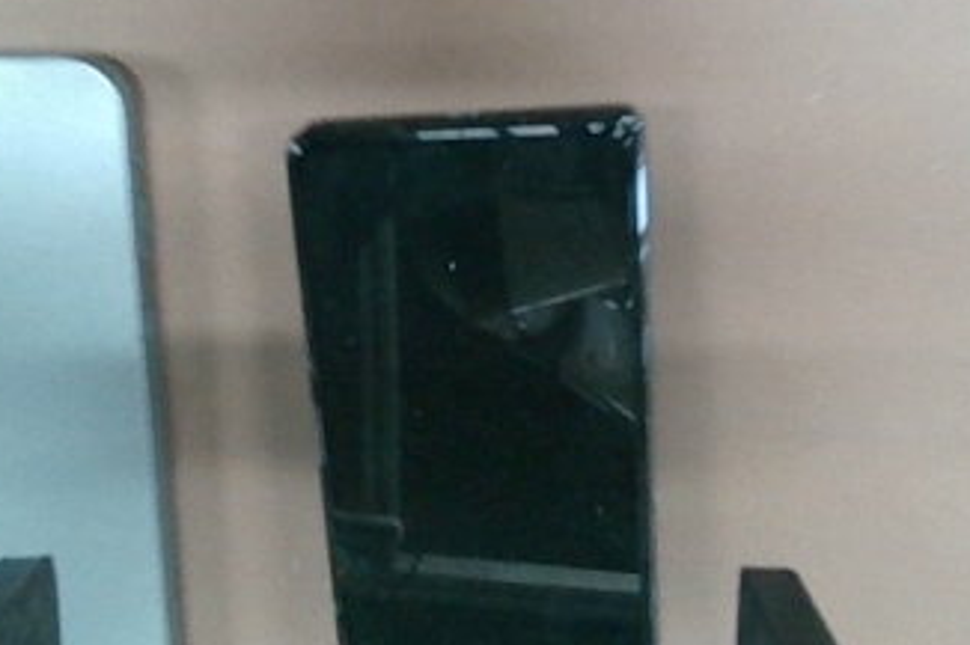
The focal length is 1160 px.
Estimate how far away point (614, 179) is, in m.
0.220
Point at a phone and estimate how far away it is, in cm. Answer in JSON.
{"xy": [480, 477], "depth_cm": 23.7}
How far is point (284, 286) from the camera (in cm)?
24.8
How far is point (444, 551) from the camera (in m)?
0.243
